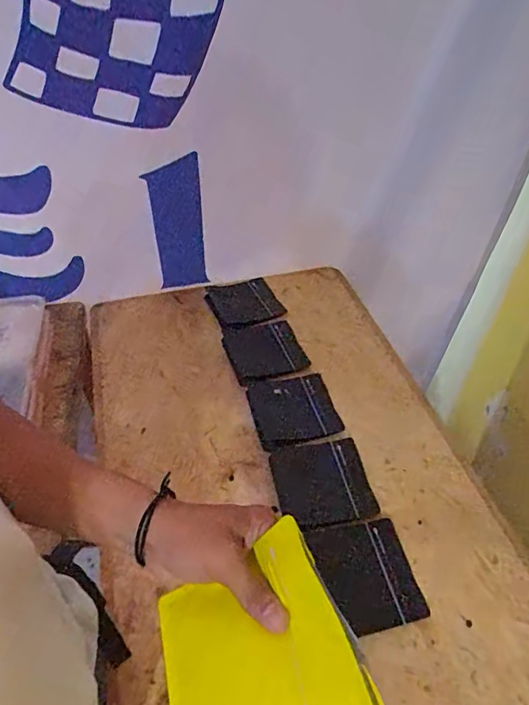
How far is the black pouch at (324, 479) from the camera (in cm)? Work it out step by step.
Endpoints: (276, 493), (366, 476)
True span ~ 14.2 cm
Span in pixels = sqrt((366 - 276)**2 + (493 - 476)**2) = 92 px
Focal length ~ 470 px
Depth = focal length * true span / span in pixels = 470 * 14.2 / 92 = 72.5 cm
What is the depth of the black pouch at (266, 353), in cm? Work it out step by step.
Endpoints: (228, 359), (298, 342)
True span ~ 14.1 cm
Span in pixels = sqrt((298 - 228)**2 + (359 - 342)**2) = 72 px
Depth = focal length * true span / span in pixels = 470 * 14.1 / 72 = 92.0 cm
